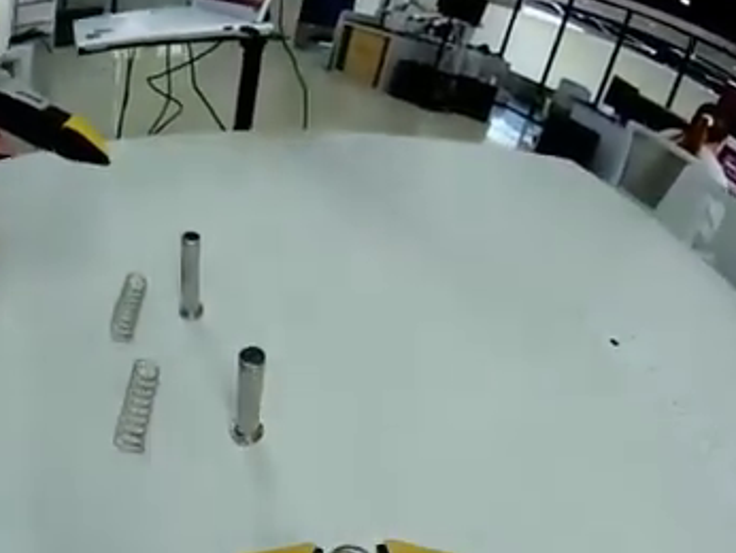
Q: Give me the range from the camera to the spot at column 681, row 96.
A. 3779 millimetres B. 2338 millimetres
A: A.
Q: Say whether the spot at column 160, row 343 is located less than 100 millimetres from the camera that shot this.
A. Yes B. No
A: B.
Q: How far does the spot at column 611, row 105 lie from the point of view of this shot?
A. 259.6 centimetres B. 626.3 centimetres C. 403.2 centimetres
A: C.
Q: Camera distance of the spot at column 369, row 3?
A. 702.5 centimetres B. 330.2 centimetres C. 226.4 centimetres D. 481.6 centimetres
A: D.
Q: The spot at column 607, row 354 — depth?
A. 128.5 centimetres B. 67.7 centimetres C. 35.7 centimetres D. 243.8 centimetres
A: C.
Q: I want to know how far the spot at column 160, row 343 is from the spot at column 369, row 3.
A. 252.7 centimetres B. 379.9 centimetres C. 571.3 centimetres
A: C.
